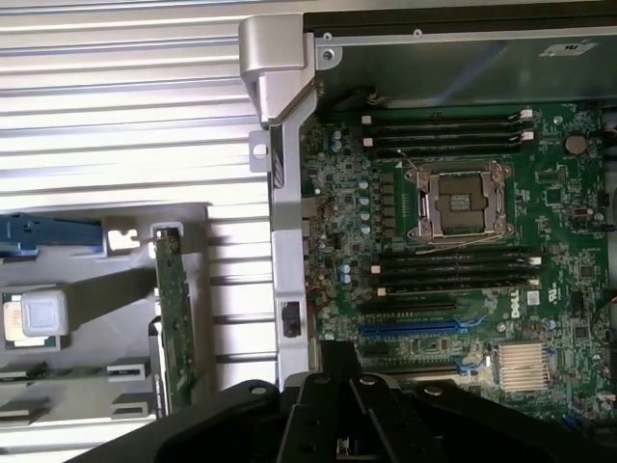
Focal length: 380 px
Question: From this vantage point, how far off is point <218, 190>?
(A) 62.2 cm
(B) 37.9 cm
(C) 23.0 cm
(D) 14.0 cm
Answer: B

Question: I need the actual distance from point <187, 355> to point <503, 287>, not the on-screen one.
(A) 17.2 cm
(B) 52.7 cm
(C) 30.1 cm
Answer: C

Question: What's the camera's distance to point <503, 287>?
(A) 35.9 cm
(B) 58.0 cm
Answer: A

